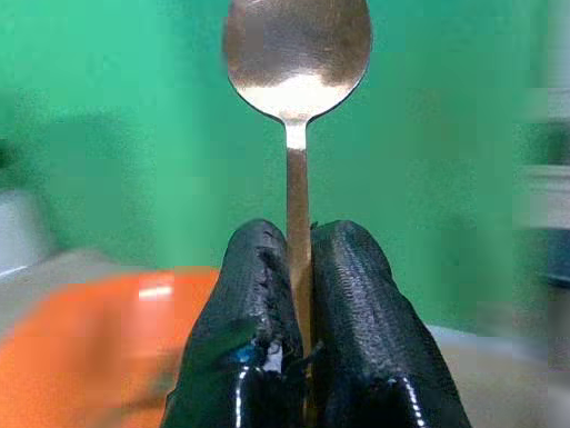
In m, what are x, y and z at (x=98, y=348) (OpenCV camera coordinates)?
(-0.148, 0.106, 0.350)

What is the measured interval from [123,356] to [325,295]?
13.00 inches

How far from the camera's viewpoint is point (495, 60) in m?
0.233

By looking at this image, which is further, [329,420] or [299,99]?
[299,99]

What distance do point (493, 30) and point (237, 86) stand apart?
17.3 centimetres

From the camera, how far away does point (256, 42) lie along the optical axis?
115 mm

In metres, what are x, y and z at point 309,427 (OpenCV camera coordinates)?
(0.004, 0.033, 0.070)

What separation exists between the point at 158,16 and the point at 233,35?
0.842ft

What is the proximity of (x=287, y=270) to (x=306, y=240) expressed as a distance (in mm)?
11

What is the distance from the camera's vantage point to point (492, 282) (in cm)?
29.0

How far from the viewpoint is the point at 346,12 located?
4.45 inches

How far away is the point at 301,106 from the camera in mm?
113

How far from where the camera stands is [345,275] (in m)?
0.074

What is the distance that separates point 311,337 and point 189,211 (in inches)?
13.94

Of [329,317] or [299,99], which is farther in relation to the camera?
[299,99]

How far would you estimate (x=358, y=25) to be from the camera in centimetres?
11.3

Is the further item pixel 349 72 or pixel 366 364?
pixel 349 72

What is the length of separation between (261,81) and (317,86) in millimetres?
14

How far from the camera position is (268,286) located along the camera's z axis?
70 mm

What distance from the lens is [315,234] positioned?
0.093 meters

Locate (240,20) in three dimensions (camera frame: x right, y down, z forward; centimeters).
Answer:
(-1.2, -5.1, 11.6)
